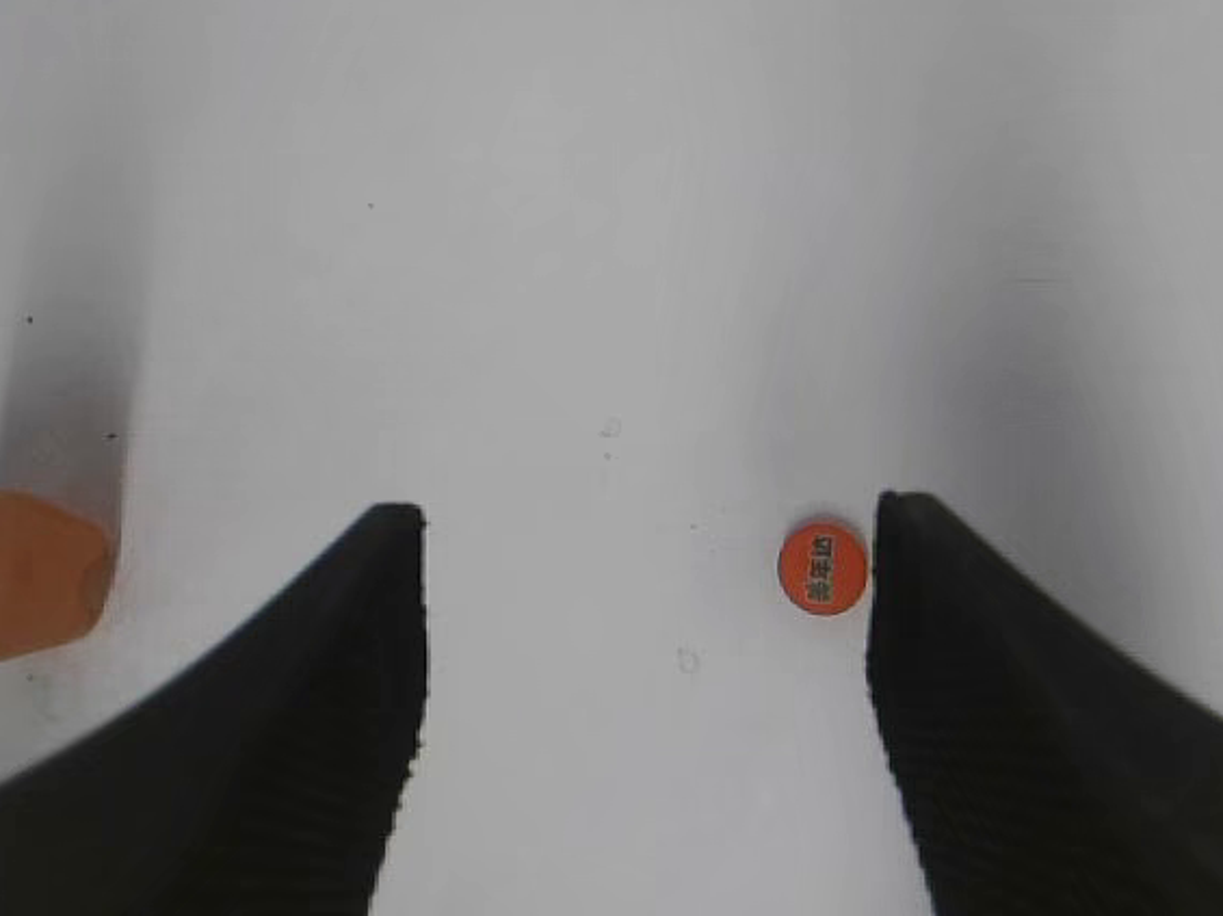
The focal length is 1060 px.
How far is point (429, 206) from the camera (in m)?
0.41
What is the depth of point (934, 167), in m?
0.38
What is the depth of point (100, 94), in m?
0.45
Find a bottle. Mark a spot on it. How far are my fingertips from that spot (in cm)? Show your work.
Where the fingertips would meet: at (650, 579), depth ≈ 12.1 cm
Bottle: at (37, 564), depth ≈ 37.0 cm
Ahead = object depth - fingertip depth = 37.0 - 12.1 = 24.9 cm
Right of the fingertips ≈ -21.4 cm
Down from the fingertips ≈ 4.6 cm
Distance = sqrt(ahead^2 + right^2 + down^2) = sqrt(24.9^2 + (-21.4)^2 + 4.6^2) = 33.2 cm
